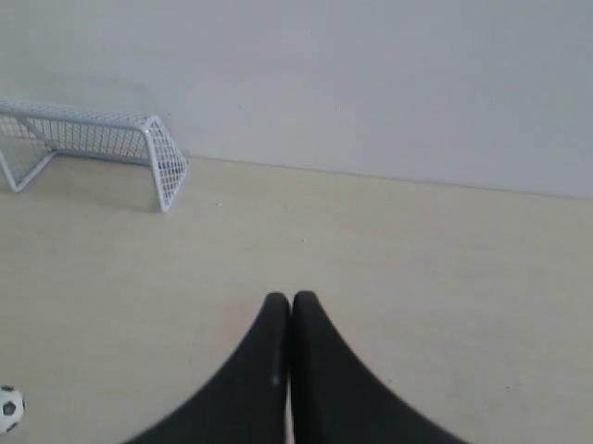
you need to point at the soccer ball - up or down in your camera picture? down
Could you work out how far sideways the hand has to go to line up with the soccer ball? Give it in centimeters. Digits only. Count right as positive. -22.6
